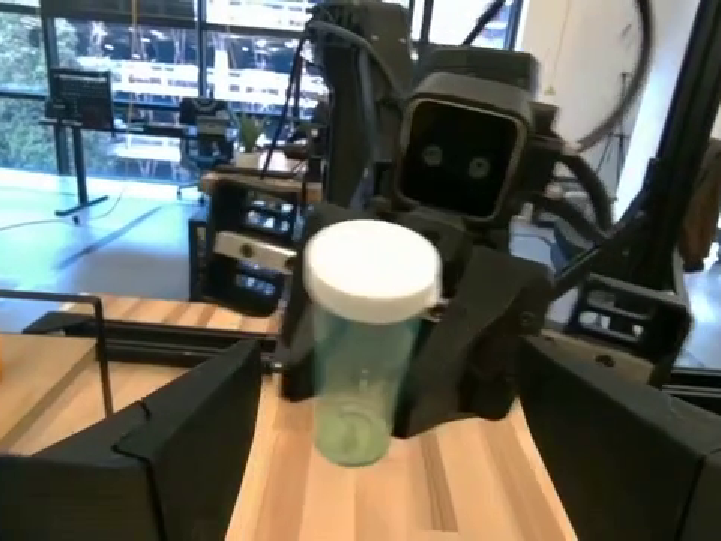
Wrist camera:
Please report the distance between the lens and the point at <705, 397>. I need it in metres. It's about 0.622 metres away.
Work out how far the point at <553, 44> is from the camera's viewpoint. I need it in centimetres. Roughly 406.7 centimetres.
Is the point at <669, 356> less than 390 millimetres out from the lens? yes
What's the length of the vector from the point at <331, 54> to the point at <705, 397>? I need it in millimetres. My estimate is 610 millimetres.
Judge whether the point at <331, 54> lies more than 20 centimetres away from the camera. yes
